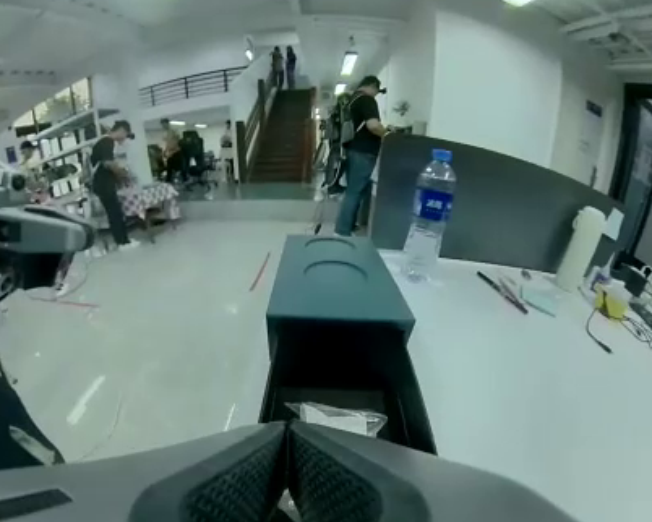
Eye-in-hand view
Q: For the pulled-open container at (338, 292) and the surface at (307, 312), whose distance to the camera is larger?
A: the pulled-open container at (338, 292)
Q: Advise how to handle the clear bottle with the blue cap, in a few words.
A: Grip gently and keep upright.
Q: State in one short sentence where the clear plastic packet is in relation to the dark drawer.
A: The clear plastic packet is in the dark drawer.
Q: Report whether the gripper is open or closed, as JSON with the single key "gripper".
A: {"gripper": "closed"}
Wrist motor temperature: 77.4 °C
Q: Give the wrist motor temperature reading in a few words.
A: 77.4 °C
